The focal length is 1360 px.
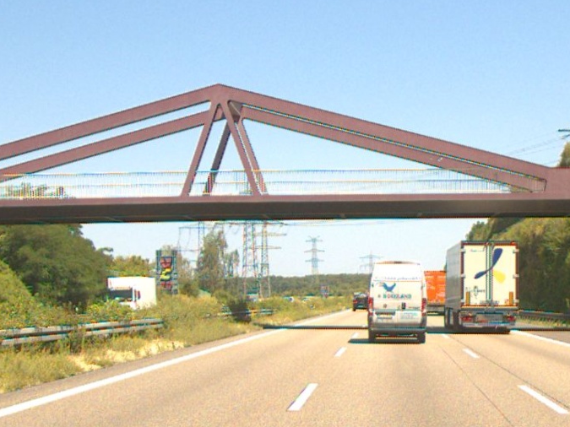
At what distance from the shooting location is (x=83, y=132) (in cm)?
6805

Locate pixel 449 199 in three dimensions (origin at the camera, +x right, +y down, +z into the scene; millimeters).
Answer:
(8076, -644, 66551)

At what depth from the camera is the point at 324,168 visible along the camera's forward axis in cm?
6728

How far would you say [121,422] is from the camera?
16.9 metres

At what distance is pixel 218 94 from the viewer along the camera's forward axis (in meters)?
67.7

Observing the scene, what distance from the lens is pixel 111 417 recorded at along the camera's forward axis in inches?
695

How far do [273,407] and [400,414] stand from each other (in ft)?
7.19

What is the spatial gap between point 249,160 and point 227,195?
6.43ft

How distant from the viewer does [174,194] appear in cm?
6774

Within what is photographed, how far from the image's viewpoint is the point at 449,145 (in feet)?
219

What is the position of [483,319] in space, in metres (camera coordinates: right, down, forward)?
(8.73, 4.42, 59.43)

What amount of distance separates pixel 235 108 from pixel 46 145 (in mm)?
9882

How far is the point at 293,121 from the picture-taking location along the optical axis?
7412cm

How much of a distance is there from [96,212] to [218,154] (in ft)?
28.8

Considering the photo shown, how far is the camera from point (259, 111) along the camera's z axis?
243ft

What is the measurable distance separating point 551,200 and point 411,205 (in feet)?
22.6

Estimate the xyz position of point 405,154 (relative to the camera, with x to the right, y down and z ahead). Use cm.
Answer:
(651, -300, 7350)
